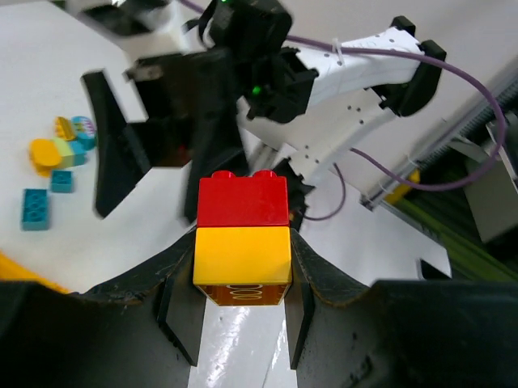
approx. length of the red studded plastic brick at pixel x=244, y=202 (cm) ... 3.2
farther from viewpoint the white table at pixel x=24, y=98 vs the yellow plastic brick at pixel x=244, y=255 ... white table
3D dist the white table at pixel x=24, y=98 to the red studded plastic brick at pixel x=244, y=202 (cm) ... 69.7
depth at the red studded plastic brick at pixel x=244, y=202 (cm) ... 11.4
